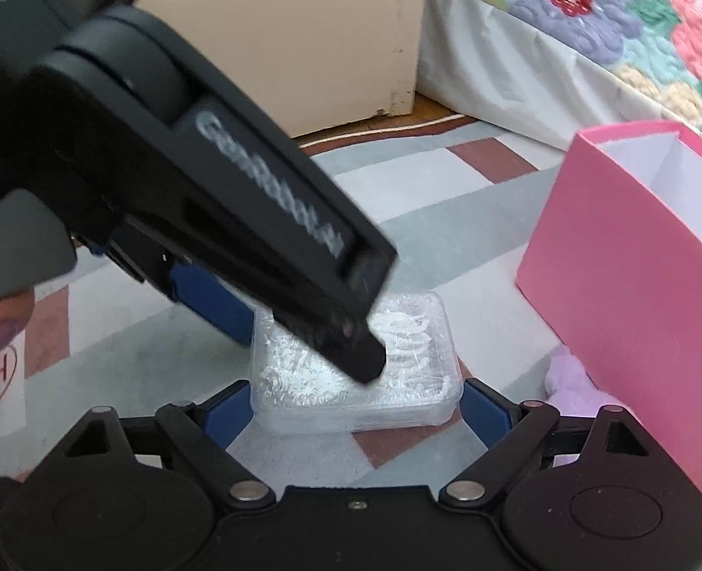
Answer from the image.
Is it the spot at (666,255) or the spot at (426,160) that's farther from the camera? spot at (426,160)
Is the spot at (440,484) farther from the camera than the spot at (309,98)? No
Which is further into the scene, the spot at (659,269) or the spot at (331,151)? spot at (331,151)
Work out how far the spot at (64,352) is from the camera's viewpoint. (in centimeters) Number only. 17.8
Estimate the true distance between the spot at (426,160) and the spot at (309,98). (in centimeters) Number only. 11.9
